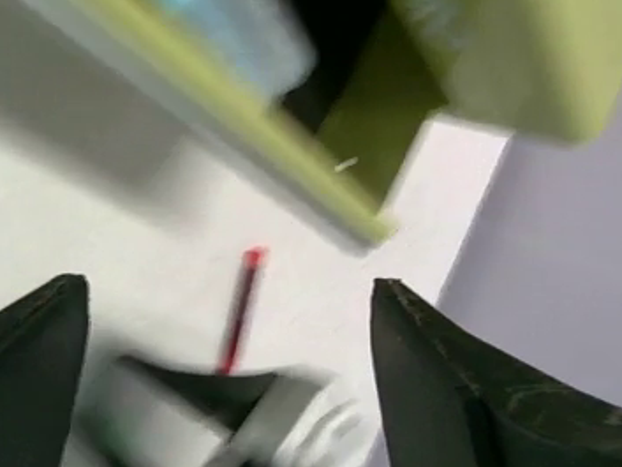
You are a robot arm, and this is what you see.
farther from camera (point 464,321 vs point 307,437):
Point 464,321.
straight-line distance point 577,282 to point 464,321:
13.0 cm.
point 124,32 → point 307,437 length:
17.8 cm.
